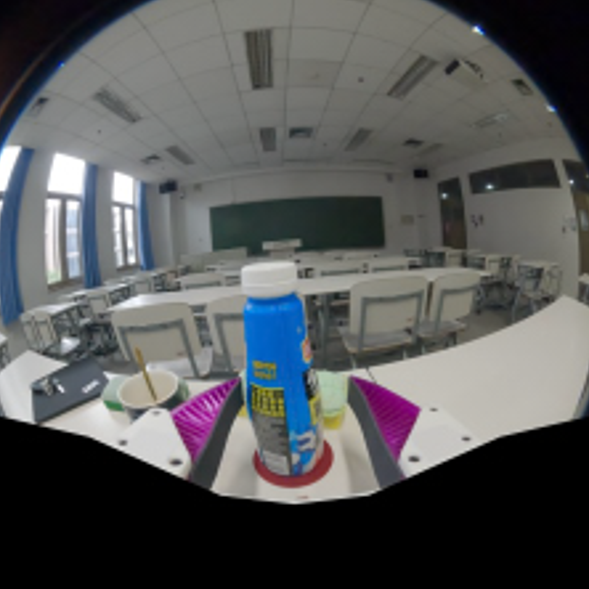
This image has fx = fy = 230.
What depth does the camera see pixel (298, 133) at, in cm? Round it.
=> That's 380 cm.
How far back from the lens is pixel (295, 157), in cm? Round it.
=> Looks like 518 cm.
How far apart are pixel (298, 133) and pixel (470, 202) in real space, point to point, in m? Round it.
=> 4.71 m or so.
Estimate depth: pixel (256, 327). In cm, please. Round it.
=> Pixel (256, 327) sits about 16 cm away.
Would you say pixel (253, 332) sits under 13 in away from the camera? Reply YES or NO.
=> YES
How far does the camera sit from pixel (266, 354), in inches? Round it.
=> Maybe 6 in.
